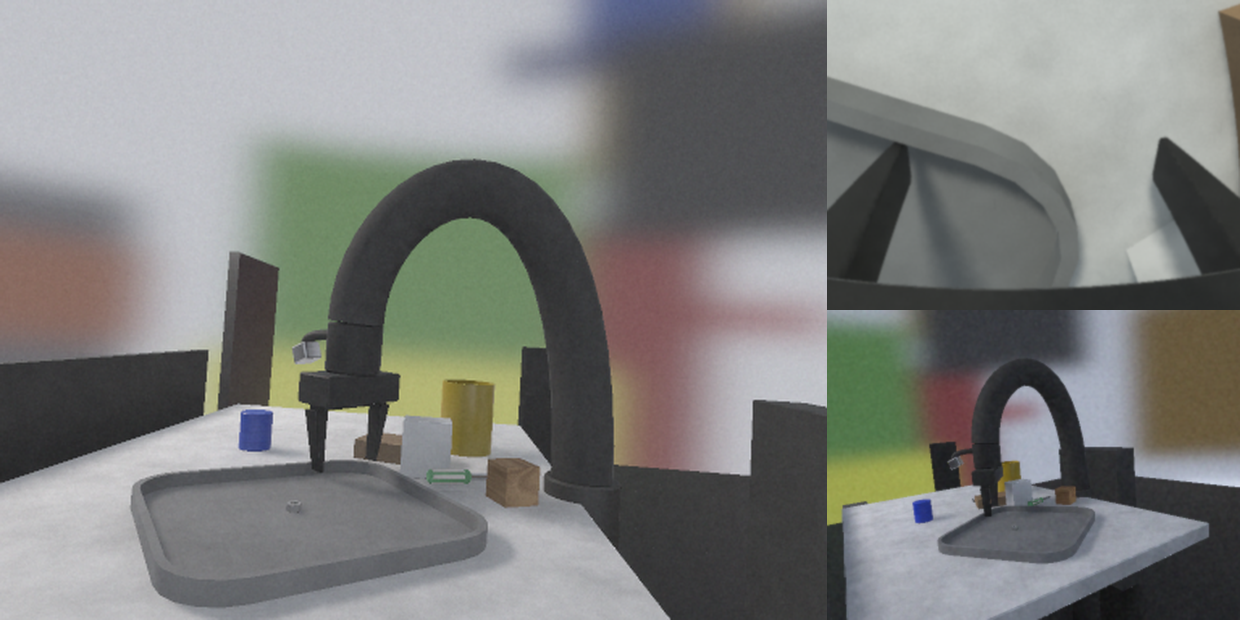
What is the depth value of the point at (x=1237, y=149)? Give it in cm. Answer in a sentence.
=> From the lens, the point at (x=1237, y=149) is about 15.9 cm away.
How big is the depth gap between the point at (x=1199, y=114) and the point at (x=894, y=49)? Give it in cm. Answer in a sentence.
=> Relative to the camera, the point at (x=1199, y=114) is deeper than the point at (x=894, y=49) by 2.1 cm.
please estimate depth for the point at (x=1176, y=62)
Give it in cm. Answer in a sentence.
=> Relative to the camera, the point at (x=1176, y=62) sits at a depth of 13.8 cm.
